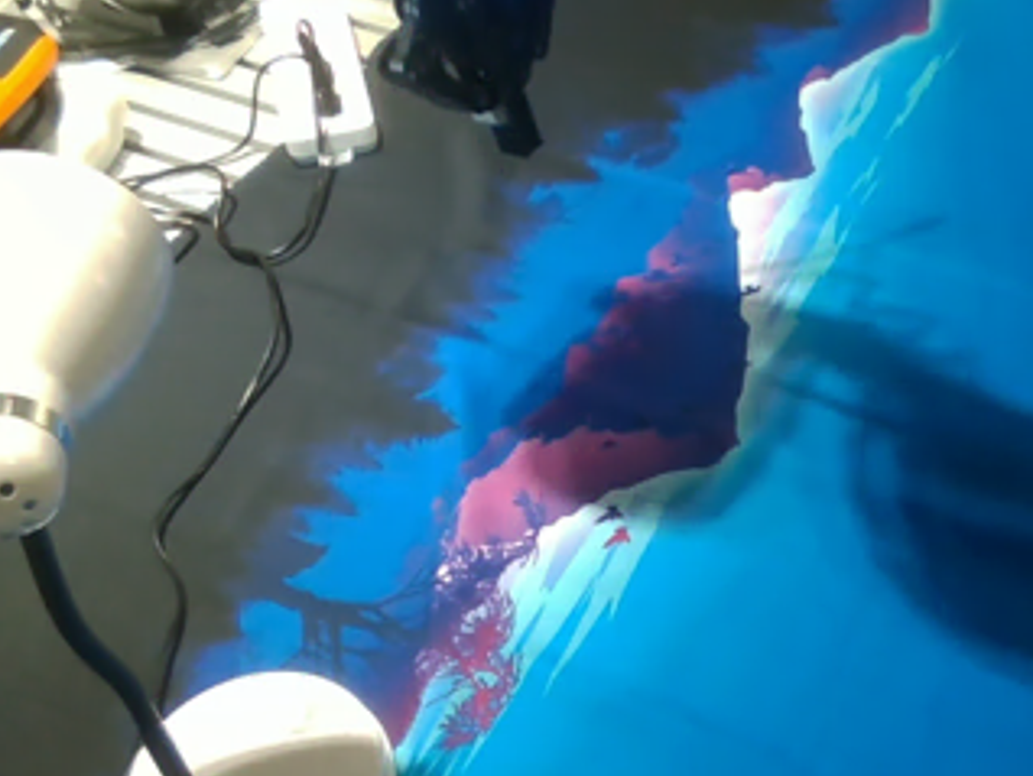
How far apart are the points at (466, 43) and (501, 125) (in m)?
0.055
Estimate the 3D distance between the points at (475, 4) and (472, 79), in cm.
5.4
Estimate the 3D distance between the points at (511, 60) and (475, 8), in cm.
4.6
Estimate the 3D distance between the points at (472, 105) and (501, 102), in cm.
2.3
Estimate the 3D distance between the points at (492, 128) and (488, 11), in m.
0.066
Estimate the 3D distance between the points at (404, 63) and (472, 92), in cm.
4.8
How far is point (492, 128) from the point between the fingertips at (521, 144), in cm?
2.7
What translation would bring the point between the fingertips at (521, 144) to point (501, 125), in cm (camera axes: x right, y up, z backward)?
-0.7, 0.5, 2.7
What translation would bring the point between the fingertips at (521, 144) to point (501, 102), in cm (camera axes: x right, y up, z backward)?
-0.6, 1.5, 3.9
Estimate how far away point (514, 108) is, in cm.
81.2
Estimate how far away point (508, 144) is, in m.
0.821
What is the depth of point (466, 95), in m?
0.777
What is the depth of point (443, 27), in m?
0.755
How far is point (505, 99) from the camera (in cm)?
80.2
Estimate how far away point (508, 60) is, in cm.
80.1
